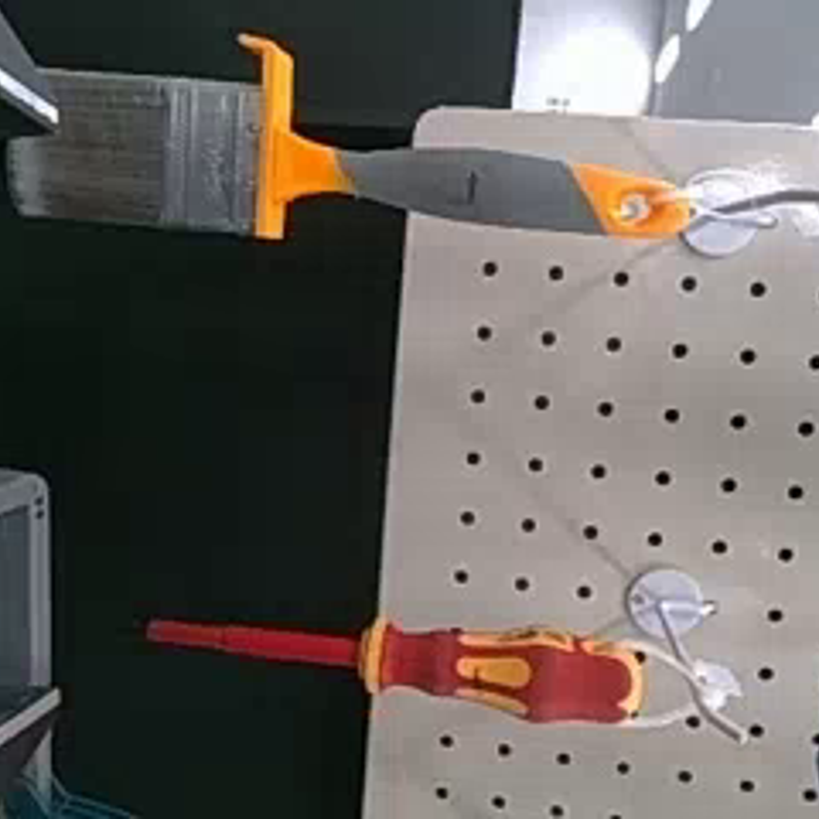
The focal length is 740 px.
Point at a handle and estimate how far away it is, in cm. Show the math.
Location: (551, 673)
Edges: (359, 667), (642, 680)
Apparent span = sqrt((642 - 359)^2 + (680 - 667)^2) = 283 px
Actual span: about 10.0 cm
Distance from the camera = focal length * actual span / apparent span = 740 * 10.0 / 283 = 26.1 cm
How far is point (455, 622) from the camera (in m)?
0.359
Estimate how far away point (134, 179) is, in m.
0.254
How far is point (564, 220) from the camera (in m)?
0.242
